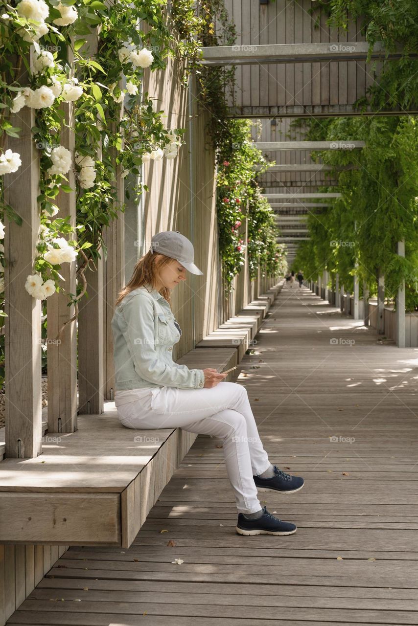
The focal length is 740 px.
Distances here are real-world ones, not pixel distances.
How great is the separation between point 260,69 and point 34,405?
7.95 m

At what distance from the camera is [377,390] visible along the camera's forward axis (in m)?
7.93

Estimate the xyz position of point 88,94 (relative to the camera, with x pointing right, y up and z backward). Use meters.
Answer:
(-0.56, 1.02, -3.44)

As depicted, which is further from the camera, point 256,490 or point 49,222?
point 256,490

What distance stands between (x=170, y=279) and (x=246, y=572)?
139cm

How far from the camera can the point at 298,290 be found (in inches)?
2009

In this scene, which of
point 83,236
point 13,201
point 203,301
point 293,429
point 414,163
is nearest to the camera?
point 13,201

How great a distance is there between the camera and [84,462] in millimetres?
2842

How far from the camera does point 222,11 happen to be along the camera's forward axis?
890 cm

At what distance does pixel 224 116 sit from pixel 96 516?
770cm

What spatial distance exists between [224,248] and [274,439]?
6531 mm

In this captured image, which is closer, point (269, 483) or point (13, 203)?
point (13, 203)

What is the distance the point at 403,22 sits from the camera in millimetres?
6641

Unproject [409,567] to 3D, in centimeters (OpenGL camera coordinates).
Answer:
(85, -108, -314)

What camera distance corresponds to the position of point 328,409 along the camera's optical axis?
6867 millimetres

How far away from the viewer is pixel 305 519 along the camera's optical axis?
3785 mm

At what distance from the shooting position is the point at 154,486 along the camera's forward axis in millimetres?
3006

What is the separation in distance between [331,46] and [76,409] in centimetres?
576

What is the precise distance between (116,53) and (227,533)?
246 cm

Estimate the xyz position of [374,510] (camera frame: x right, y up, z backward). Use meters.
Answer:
(0.87, -1.04, -3.90)

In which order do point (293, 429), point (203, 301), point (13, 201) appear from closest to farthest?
point (13, 201)
point (293, 429)
point (203, 301)

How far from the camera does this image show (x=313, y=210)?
22.2 m

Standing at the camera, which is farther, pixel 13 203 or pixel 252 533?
pixel 252 533
